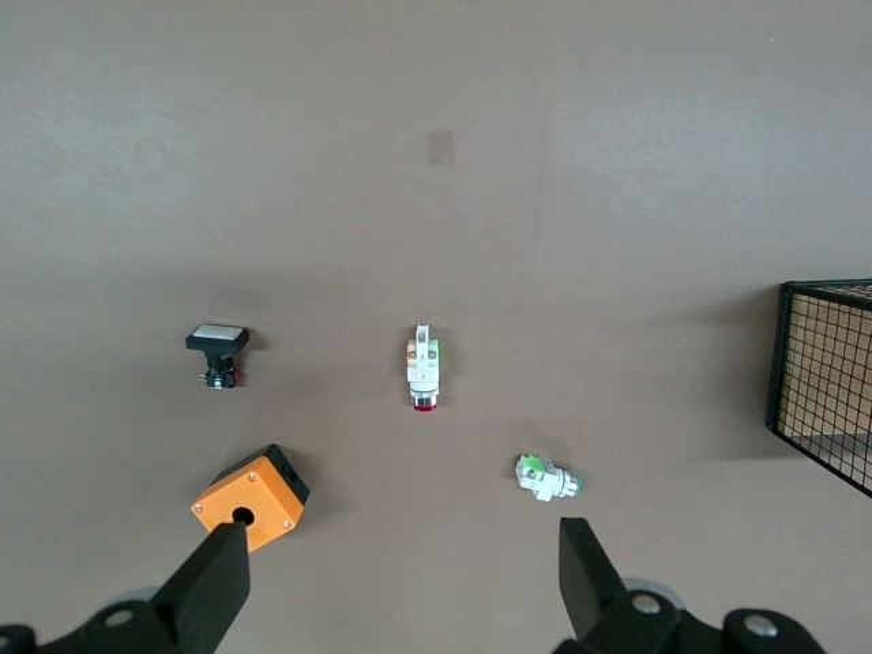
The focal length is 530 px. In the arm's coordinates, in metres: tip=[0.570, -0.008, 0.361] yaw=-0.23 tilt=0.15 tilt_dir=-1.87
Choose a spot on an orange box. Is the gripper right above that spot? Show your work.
Orange box: at (262, 493)
Where the gripper would land: (433, 305)
Offset right in the image ≈ -0.166 m
Offset up in the image ≈ -0.166 m
Image right, in the arm's axes = (cos(yaw), sin(yaw)) = (cos(-0.23), sin(-0.23)) = (0.974, -0.228)
Image up, in the arm's axes = (-sin(yaw), cos(yaw)) = (0.228, 0.974)
Move = offset right · image right + offset up · image up = -0.166 · (0.974, -0.228) + (-0.166) · (0.228, 0.974) = (-0.200, -0.124) m
Goal = tip + move = (0.570, -0.008) + (-0.200, -0.124) = (0.370, -0.132) m
Length of the move = √((-0.200)² + (-0.124)²) = 0.235 m
Lined up (within 0.02 m)? 0.235 ≥ 0.02, so no
